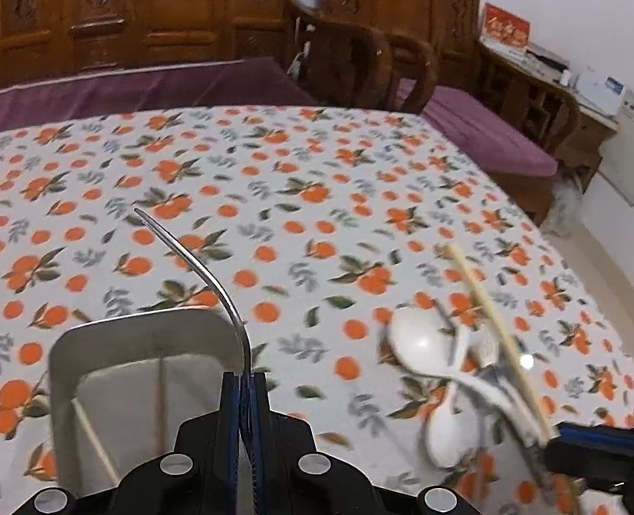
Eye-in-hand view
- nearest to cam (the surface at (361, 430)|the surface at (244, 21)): The surface at (361, 430).
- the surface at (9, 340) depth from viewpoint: 24.5 centimeters.
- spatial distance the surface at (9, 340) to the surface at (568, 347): 55.6 centimeters.
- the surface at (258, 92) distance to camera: 97.5 centimeters.
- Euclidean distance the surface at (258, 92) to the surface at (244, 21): 32.8 centimeters.
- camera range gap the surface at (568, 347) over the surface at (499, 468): 12.1 centimeters.
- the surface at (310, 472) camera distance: 7.6 centimeters.
